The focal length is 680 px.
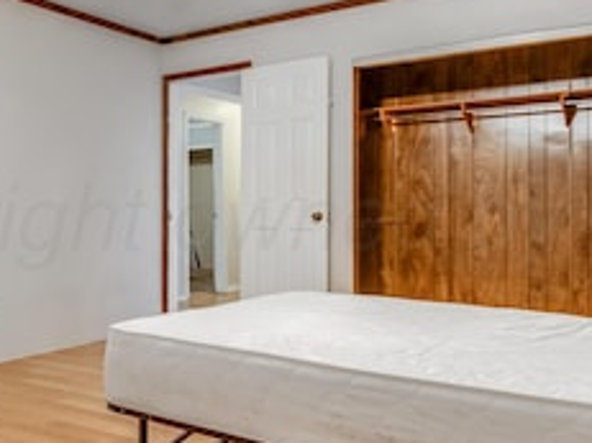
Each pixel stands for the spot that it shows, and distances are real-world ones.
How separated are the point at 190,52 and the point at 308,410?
15.2 ft

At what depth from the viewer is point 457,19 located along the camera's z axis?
4901 millimetres

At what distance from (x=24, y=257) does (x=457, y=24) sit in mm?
3378

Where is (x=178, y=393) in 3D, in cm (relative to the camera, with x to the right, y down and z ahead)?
(-39, 55, 214)

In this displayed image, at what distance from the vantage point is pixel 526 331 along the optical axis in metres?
2.52

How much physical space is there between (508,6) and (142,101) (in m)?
2.90

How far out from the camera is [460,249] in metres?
5.56

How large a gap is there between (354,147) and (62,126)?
86.6 inches

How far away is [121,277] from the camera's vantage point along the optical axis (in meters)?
5.69

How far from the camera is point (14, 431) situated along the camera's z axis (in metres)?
3.10

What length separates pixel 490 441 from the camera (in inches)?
67.9

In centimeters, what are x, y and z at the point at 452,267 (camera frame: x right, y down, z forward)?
(108, 35, 558)

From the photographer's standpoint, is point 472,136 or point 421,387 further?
point 472,136

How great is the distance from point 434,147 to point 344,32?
1128 mm

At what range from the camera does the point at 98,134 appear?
5.40 m

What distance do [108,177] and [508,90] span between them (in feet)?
10.1

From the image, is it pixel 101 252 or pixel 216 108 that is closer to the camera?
pixel 101 252

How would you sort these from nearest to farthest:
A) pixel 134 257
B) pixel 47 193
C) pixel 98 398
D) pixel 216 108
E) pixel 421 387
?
pixel 421 387 < pixel 98 398 < pixel 47 193 < pixel 134 257 < pixel 216 108

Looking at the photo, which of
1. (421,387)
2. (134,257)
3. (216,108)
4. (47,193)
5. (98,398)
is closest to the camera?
(421,387)

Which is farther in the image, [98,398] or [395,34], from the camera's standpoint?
[395,34]

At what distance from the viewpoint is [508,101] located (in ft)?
17.5

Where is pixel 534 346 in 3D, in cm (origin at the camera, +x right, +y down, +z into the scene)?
(65, 37, 223)

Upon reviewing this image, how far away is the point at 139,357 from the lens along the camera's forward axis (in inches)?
87.1
